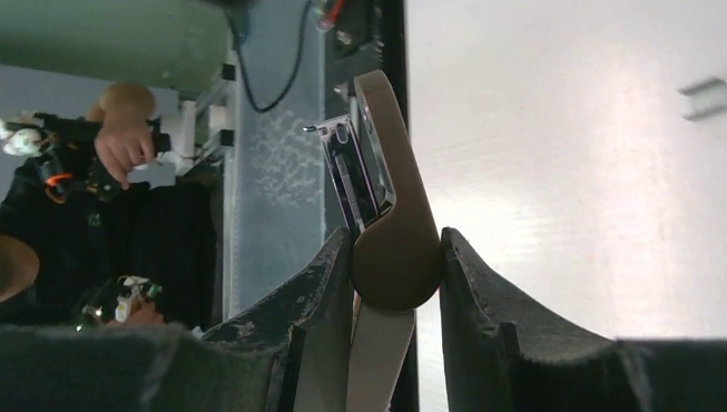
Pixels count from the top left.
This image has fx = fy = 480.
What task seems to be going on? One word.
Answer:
Stapling
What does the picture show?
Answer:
A dark gripper holds an open brown stapler over a white surface, with a person handling some equipment in the background.
quick q: the spot at pixel (x=713, y=284) farther from cam than the silver magazine at (x=351, y=175)? (yes/no)
Answer:
yes
Find how much deeper the spot at pixel (x=318, y=231) is than the spot at pixel (x=634, y=231) in this image. I need it in m.
Answer:
around 0.316 metres
Which would the camera see as farther away: the spot at pixel (x=586, y=121) or the spot at pixel (x=192, y=262)?
Answer:
the spot at pixel (x=192, y=262)
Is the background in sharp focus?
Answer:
No, the background is blurry while the middle of the picture is clearer.
